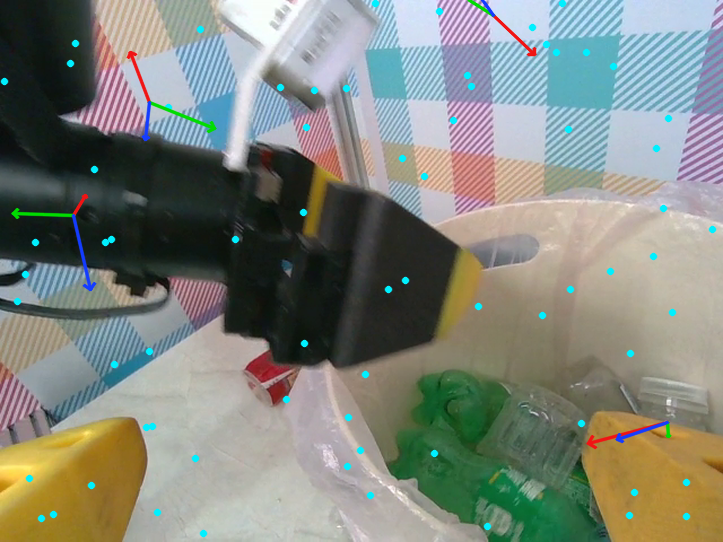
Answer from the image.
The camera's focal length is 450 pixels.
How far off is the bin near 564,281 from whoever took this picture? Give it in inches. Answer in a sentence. Measured from the camera, the bin near 564,281 is 14.1 in away.
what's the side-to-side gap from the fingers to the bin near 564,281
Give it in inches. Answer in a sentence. The lateral offset of the bin near 564,281 from the gripper fingertips is 6.5 in to the right.
